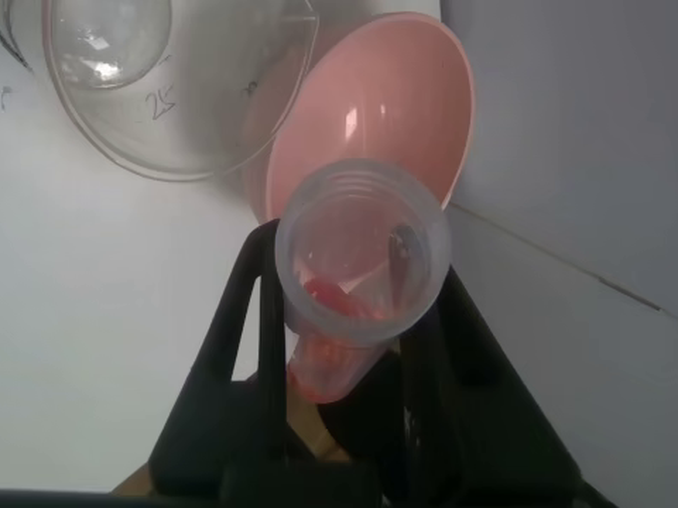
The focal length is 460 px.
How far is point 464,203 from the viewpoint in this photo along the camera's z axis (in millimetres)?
460

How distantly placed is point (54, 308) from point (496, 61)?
1.061ft

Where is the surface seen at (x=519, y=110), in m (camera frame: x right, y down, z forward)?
(0.128, -0.102, 0.339)

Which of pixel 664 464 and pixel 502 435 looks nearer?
pixel 502 435

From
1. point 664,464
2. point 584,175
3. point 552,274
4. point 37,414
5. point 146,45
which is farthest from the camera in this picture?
point 664,464

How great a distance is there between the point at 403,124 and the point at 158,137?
0.510ft

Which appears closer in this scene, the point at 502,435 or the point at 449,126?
the point at 502,435

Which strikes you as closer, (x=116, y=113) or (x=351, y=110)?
(x=116, y=113)

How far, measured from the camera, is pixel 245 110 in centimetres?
26.3

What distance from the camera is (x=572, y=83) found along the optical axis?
296mm

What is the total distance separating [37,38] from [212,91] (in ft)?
0.280

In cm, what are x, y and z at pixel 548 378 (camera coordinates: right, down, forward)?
(23.2, 13.9, 52.8)

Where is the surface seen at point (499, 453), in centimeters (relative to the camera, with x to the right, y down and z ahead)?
(2.4, 3.0, 7.0)

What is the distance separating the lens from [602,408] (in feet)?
1.586

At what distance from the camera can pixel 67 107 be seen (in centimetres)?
20.2

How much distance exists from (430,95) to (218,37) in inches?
5.16

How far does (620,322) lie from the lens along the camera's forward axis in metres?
0.398

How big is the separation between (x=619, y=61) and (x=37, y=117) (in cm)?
30.3

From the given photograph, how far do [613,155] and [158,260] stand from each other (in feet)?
0.966

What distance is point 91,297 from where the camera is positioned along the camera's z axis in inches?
9.99

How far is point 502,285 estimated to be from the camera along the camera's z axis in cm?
49.6

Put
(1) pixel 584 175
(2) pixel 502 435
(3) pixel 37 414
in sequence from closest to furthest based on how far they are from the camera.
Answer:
(2) pixel 502 435
(3) pixel 37 414
(1) pixel 584 175

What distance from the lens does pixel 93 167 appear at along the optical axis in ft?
0.727
